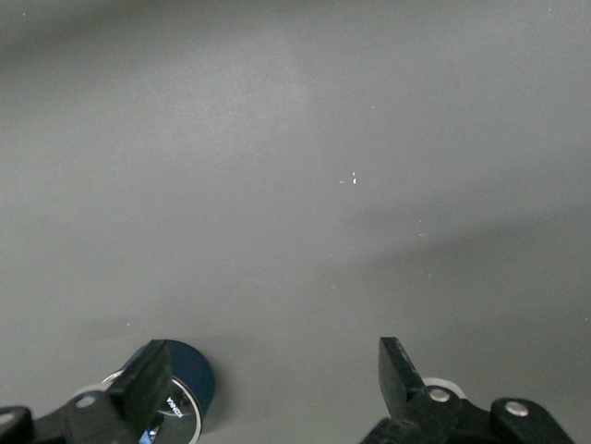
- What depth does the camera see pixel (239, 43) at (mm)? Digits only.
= 486
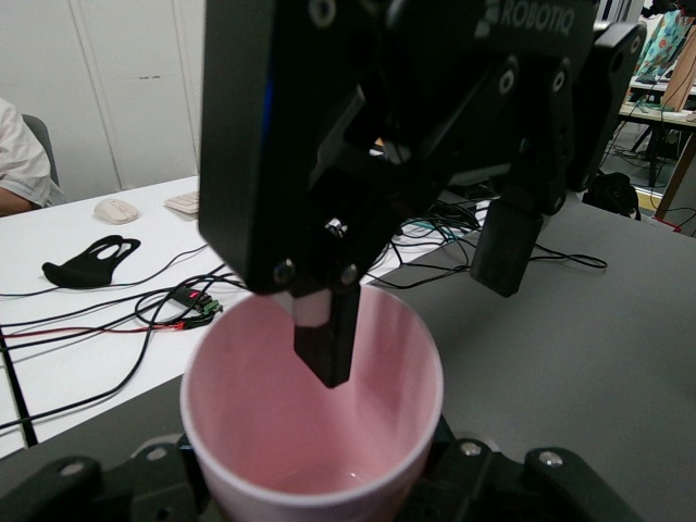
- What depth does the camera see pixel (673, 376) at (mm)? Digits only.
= 560
